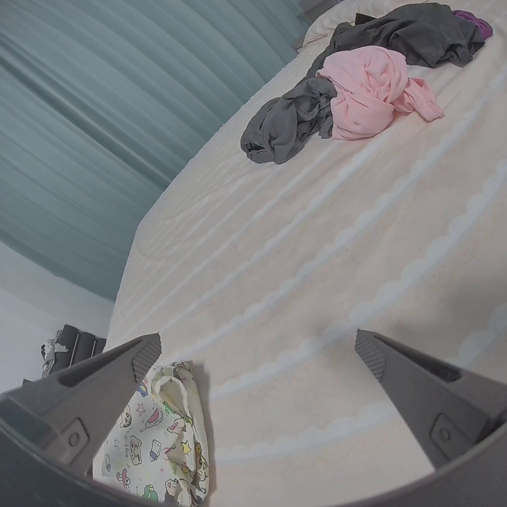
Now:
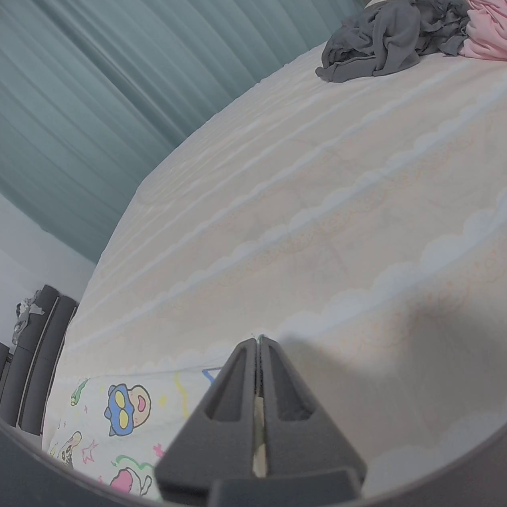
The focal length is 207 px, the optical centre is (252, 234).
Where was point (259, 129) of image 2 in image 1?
[210, 205]
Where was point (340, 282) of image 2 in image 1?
[222, 320]
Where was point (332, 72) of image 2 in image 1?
[251, 156]
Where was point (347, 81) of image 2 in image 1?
[260, 165]
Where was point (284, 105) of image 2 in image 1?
[226, 181]
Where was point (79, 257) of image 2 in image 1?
[92, 296]
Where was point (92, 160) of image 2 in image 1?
[90, 209]
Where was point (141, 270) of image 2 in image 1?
[150, 312]
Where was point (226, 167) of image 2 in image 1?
[191, 239]
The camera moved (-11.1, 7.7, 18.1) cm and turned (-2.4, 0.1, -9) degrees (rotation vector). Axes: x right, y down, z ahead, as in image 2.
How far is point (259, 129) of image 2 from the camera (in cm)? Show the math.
Same point in image 1: (210, 205)
Lens distortion: too large to triangulate
Estimated depth ~ 35.5 cm
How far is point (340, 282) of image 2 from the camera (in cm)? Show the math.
Same point in image 1: (222, 320)
Lens distortion: too large to triangulate
Estimated depth ~ 10.8 cm
